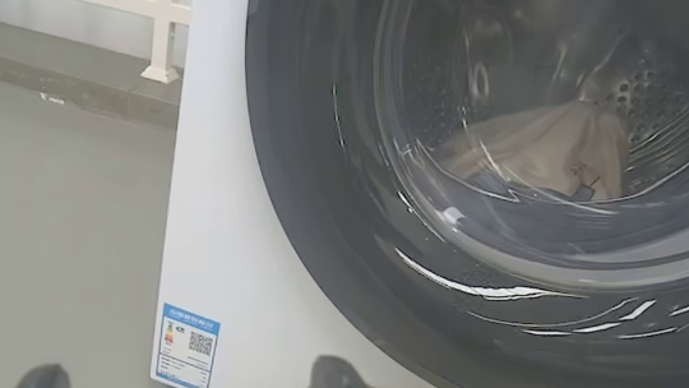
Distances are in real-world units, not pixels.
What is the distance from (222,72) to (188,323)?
26.4 centimetres

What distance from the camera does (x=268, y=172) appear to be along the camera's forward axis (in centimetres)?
50.9

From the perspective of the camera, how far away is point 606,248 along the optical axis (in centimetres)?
53.0

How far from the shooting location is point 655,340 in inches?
19.47

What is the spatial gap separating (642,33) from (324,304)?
319 millimetres

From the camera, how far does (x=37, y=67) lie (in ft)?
3.975

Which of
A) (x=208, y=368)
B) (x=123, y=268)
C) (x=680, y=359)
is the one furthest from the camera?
(x=123, y=268)

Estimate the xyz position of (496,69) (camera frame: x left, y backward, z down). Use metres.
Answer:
(-0.113, -0.521, -0.092)

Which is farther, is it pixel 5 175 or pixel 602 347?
pixel 5 175

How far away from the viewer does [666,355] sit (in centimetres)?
49.4

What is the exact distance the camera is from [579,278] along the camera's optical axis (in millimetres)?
510

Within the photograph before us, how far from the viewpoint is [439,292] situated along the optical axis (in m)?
0.518

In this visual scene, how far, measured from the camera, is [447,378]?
0.513 meters

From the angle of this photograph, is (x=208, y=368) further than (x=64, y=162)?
No

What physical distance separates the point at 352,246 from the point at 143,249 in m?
0.484

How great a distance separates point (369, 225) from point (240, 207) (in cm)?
12.1

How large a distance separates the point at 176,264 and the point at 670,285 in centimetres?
40.2

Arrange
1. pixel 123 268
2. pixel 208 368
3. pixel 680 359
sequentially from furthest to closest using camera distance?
pixel 123 268 > pixel 208 368 > pixel 680 359

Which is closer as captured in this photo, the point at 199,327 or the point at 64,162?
the point at 199,327

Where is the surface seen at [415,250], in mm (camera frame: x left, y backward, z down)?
(-55, -515, 47)

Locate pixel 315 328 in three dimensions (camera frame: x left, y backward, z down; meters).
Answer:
(0.026, -0.597, 0.130)

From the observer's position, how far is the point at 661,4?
477mm

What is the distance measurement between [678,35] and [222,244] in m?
0.379
